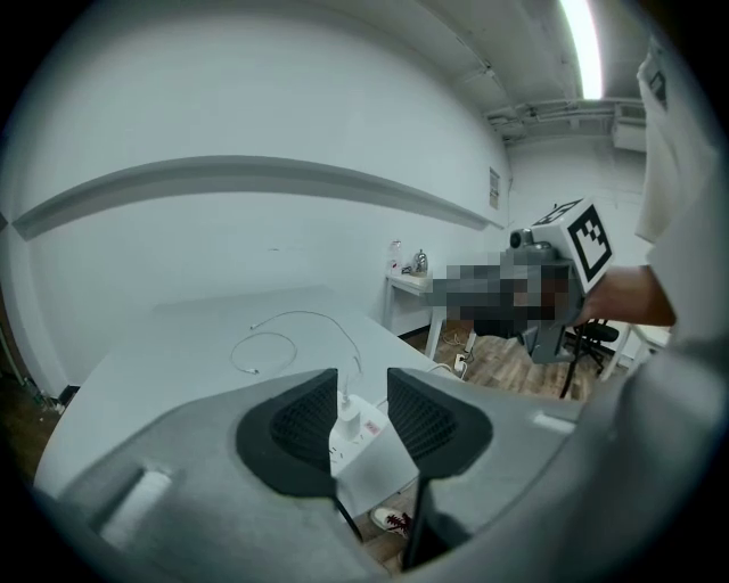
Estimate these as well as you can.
Operator: Estimate, in the real 3D scene, the distance from the spot at pixel (265, 330) to the spot at pixel (327, 302).
Robot: Roughly 33.9 cm
Operator: Estimate, in the real 3D scene, the distance from the spot at pixel (385, 444) to the spot at pixel (385, 441).
Robot: Roughly 0.6 cm
Operator: Estimate, in the real 3D scene, the distance from the spot at pixel (392, 304) to the spot at pixel (506, 196).
Robot: Roughly 277.7 cm
Operator: Looking at this photo, would you say the spot at pixel (385, 441) is nearer to the camera than the spot at pixel (265, 330)? Reply YES or NO.
Robot: YES
